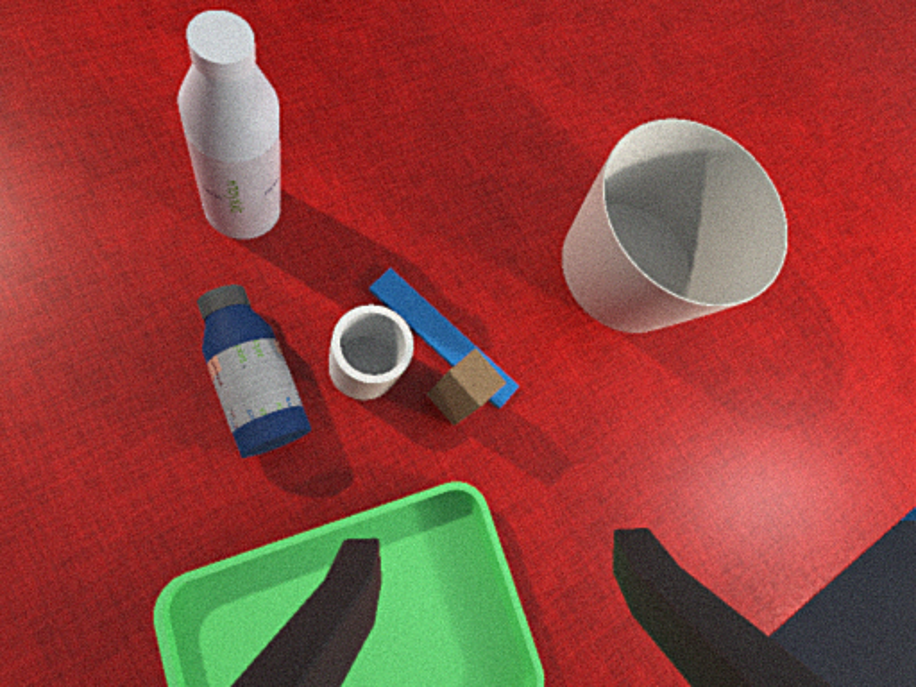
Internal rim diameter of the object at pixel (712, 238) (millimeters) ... 135 millimetres
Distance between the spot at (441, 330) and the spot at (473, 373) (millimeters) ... 77 millimetres
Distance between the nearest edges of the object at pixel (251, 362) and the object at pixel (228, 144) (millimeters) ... 46 millimetres
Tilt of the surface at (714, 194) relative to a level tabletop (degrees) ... 82°
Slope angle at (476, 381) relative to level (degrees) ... 0°
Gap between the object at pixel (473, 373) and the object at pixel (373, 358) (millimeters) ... 23 millimetres
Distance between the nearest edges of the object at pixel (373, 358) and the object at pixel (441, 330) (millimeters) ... 19 millimetres
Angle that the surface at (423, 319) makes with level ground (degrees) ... 1°
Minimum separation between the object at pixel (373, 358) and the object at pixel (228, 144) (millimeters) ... 92 millimetres
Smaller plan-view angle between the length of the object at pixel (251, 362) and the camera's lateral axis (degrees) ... 66°
